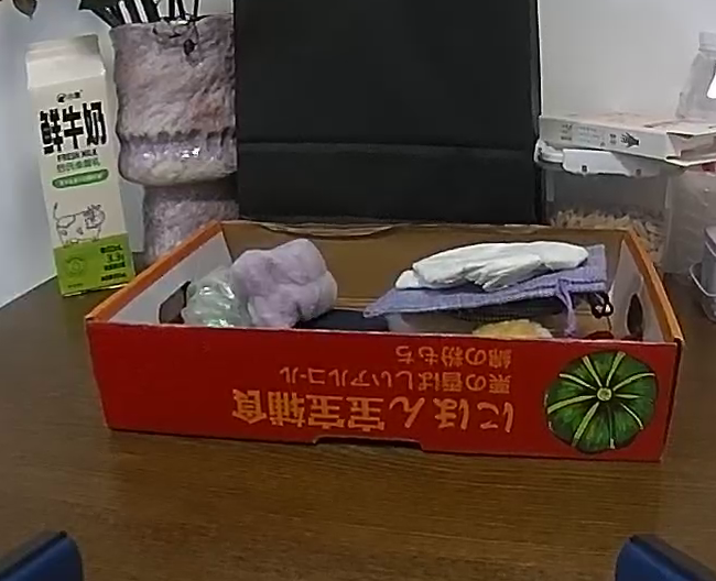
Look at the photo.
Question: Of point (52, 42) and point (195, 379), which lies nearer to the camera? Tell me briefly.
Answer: Looking at point (52, 42) and point (195, 379), what sits nearer the lens is point (195, 379).

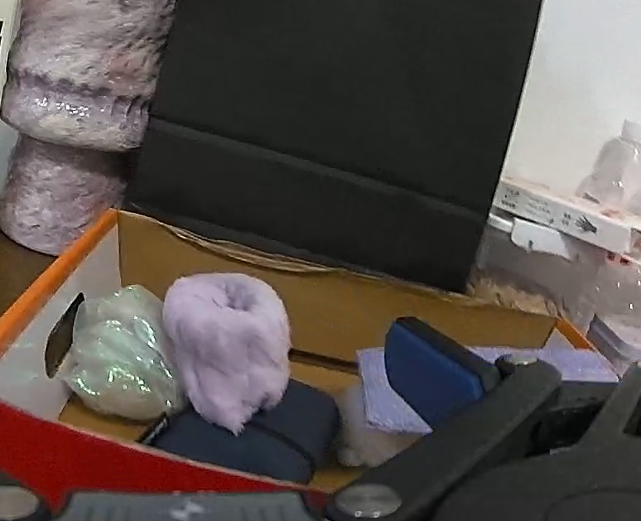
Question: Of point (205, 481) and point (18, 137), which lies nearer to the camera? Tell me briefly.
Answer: Looking at point (205, 481) and point (18, 137), what sits nearer the lens is point (205, 481).

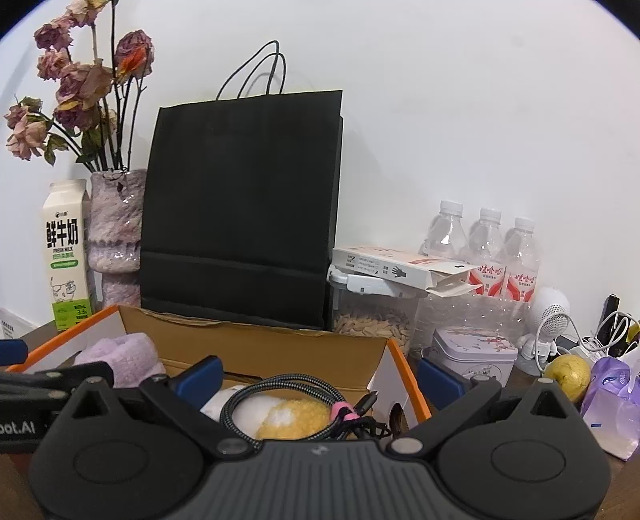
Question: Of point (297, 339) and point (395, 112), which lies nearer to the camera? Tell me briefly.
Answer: Looking at point (297, 339) and point (395, 112), what sits nearer the lens is point (297, 339).

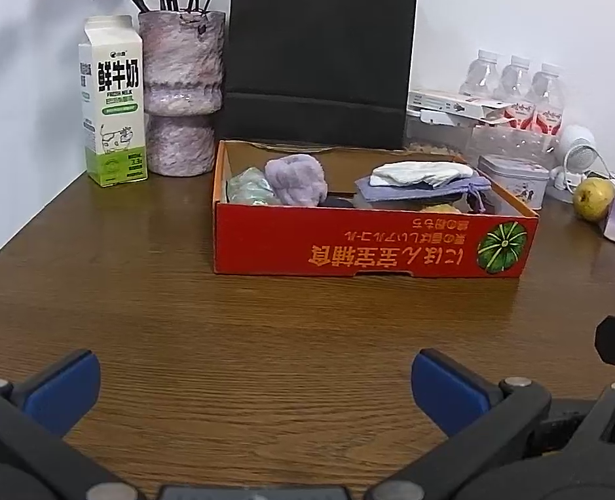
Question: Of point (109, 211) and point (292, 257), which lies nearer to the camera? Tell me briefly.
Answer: Looking at point (109, 211) and point (292, 257), what sits nearer the lens is point (292, 257).

